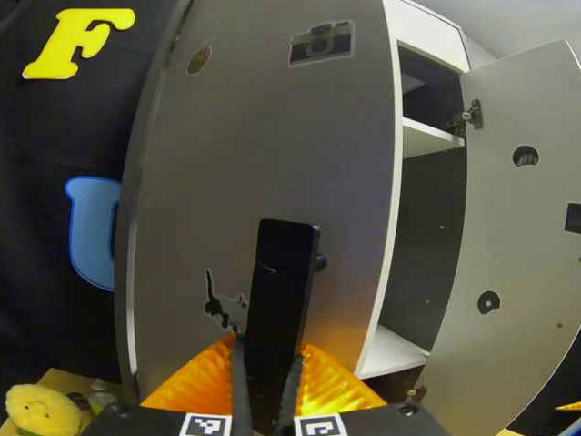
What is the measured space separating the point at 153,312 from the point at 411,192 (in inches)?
21.85

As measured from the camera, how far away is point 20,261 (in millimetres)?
502

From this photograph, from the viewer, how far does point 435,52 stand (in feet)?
1.326

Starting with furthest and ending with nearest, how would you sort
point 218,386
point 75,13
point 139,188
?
point 75,13 → point 139,188 → point 218,386

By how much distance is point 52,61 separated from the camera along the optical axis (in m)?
0.473

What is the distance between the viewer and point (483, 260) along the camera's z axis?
0.383 m

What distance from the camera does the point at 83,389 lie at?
543 mm

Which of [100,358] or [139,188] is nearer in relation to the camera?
[139,188]

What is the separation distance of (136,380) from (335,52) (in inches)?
17.57

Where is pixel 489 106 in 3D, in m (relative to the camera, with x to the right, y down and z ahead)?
(0.338, -0.201, 0.367)

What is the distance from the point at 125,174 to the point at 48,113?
542 millimetres

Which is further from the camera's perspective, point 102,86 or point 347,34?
point 102,86

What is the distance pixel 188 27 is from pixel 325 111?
0.265m

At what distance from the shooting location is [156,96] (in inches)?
10.80

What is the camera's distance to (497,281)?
13.67 inches

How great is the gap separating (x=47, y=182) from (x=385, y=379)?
37.54 inches

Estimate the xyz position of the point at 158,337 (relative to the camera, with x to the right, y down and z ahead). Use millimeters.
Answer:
(-126, 136, 244)

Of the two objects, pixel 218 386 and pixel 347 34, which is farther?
pixel 347 34

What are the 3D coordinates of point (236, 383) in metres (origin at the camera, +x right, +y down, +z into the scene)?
(-0.018, 0.069, 0.089)

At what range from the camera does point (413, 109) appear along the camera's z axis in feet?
1.885

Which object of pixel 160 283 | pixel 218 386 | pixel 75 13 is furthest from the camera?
pixel 75 13

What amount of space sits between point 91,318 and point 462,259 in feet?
2.794

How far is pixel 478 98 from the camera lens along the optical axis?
38.8 cm
